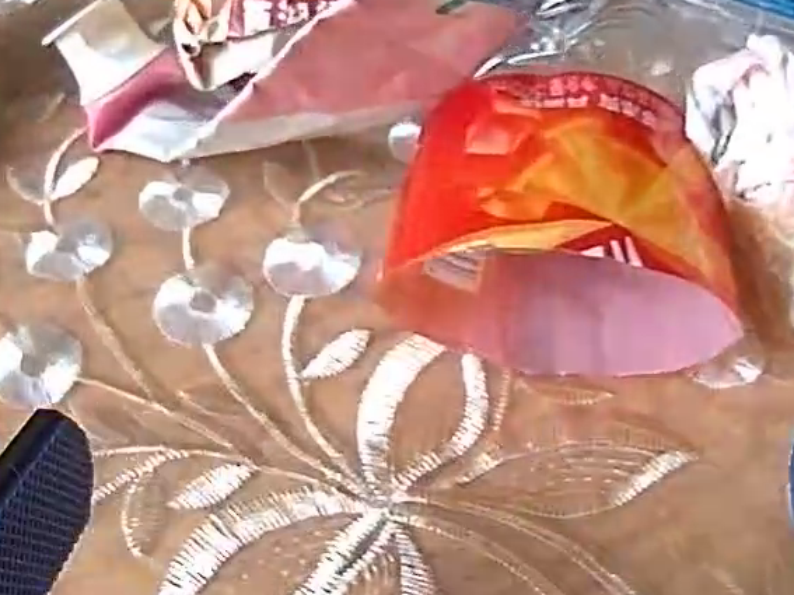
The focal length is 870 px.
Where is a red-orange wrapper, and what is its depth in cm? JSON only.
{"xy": [551, 231], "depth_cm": 15.8}
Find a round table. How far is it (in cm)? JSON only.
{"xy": [289, 580], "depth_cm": 14.8}
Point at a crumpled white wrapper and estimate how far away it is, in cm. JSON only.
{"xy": [793, 181], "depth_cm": 16.8}
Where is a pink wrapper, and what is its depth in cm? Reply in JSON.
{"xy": [319, 72], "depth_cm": 20.9}
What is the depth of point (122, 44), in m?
0.235
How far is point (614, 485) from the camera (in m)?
0.163
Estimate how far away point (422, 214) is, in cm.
17.4
